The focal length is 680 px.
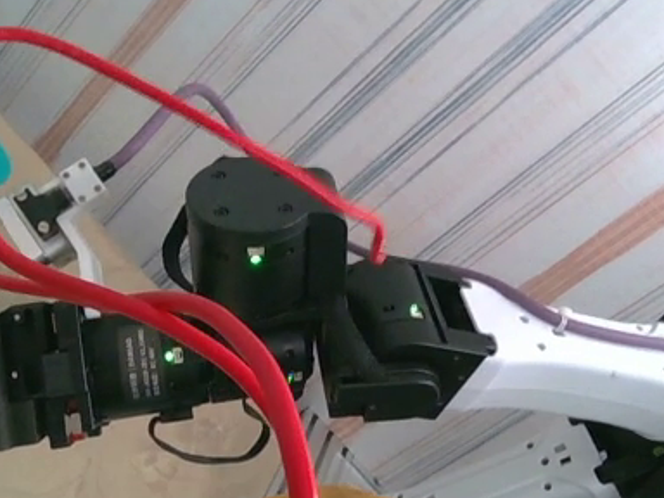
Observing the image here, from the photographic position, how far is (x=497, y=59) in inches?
28.27

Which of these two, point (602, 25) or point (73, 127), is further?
point (73, 127)

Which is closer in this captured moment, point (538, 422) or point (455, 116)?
point (455, 116)

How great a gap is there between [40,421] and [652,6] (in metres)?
0.666

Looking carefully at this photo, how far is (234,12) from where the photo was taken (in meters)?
0.756

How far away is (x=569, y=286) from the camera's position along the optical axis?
773 mm

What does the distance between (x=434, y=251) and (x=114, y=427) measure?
1.318 feet

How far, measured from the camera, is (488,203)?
76.3cm

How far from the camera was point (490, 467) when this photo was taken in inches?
20.40

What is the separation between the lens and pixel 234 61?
772 mm

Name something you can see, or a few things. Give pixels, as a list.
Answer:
- thin red wire (300, 466)

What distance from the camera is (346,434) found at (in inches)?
34.79

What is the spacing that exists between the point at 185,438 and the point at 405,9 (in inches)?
19.72

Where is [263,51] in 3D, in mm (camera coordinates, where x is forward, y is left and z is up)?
(762, 77, 222)

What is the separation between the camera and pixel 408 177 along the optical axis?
771 millimetres

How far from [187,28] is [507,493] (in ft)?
1.940

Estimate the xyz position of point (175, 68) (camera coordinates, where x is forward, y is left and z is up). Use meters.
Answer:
(0.787, 0.184, 0.211)

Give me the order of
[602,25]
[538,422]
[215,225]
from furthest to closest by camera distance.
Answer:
[538,422]
[602,25]
[215,225]
